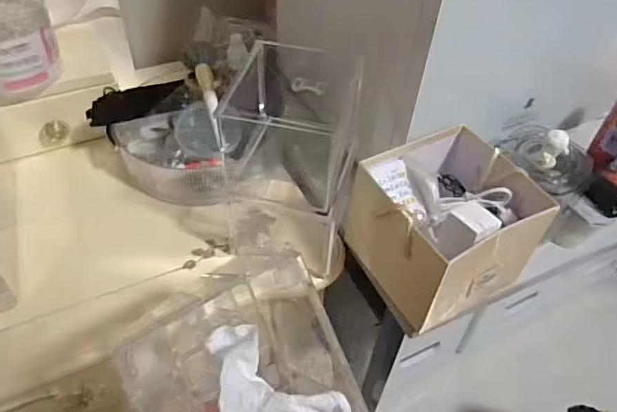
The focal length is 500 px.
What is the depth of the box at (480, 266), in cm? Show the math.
Edges: (364, 273), (518, 168)
True span ≈ 19.0 cm
Apparent span = √((518 - 364)² + (273 - 168)²) = 186 px
Depth = focal length × true span / apparent span = 500 × 19.0 / 186 = 51.1 cm
